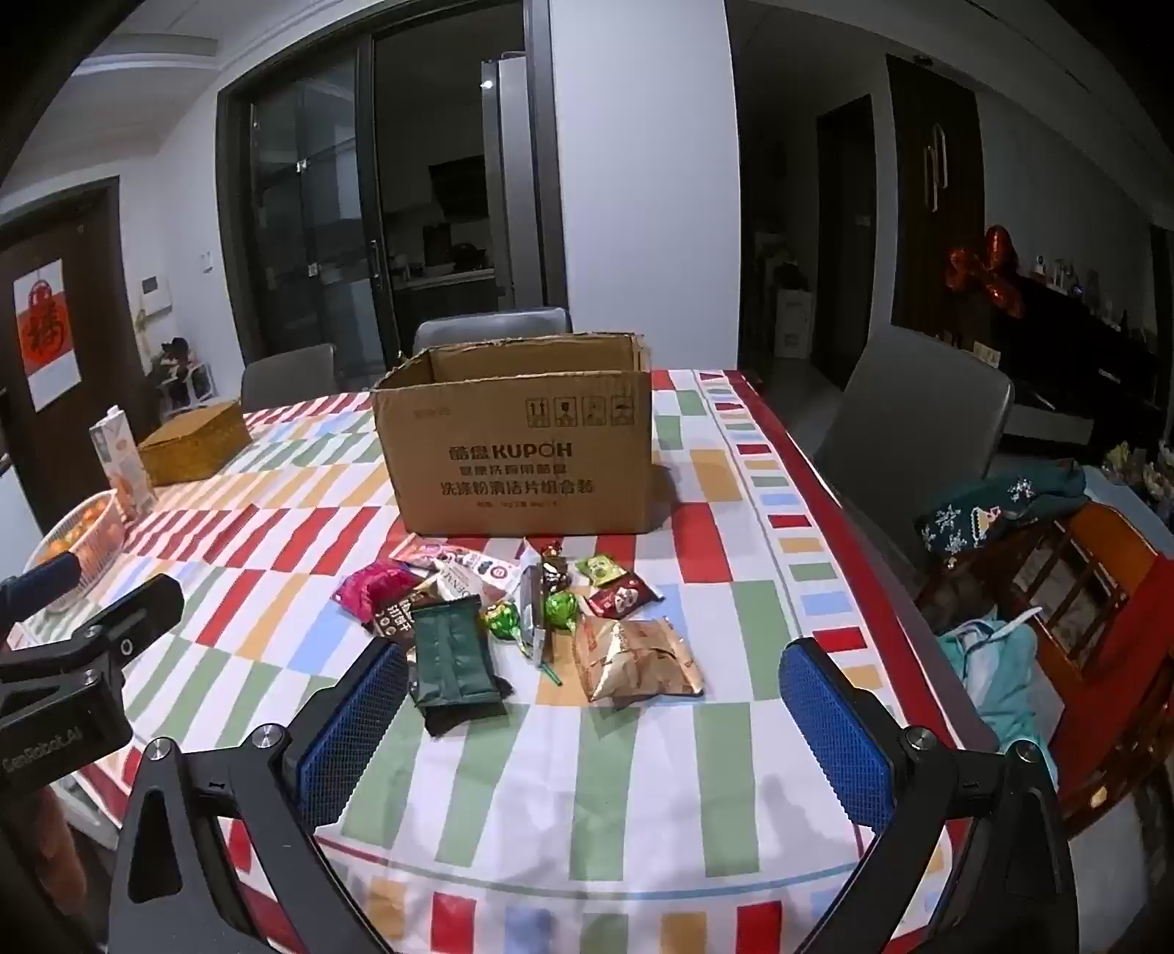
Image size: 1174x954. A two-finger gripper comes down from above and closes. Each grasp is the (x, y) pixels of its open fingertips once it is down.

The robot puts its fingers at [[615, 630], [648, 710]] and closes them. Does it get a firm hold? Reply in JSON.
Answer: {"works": true}

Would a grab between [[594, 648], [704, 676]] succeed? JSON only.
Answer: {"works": false, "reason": "finger_hits_object"}

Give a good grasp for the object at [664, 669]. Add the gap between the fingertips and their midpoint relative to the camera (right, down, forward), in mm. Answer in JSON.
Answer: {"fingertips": [[621, 618], [650, 718]], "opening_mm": 82, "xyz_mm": [26, 101, 275]}

